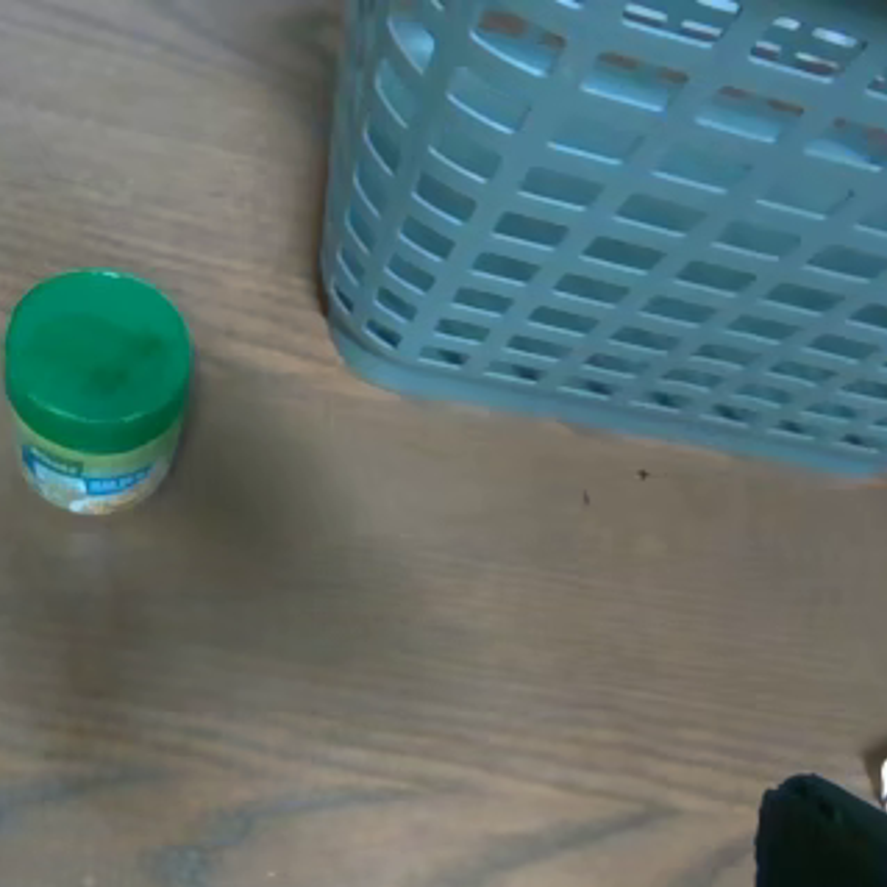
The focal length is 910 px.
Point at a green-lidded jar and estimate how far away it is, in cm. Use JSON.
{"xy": [98, 351], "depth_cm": 32.0}
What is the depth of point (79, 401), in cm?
31.1
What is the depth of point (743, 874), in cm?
38.3
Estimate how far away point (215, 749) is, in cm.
35.4
